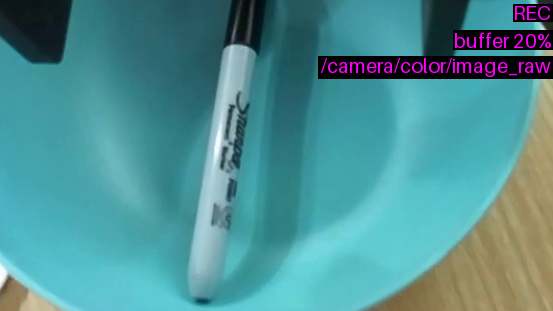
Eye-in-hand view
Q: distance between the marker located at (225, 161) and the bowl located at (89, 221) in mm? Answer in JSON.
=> {"answer_mm": 46}
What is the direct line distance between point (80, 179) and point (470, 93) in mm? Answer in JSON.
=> {"answer_mm": 132}
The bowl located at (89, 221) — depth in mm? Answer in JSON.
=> {"answer_mm": 221}
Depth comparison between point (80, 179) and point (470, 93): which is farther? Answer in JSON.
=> {"answer": "point (80, 179)"}
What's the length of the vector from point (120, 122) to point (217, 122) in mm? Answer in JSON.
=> {"answer_mm": 40}
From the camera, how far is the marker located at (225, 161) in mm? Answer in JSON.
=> {"answer_mm": 228}
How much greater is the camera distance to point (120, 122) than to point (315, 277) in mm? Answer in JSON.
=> {"answer_mm": 51}
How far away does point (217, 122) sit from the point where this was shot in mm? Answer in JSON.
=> {"answer_mm": 234}
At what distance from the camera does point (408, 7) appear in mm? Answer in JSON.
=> {"answer_mm": 222}
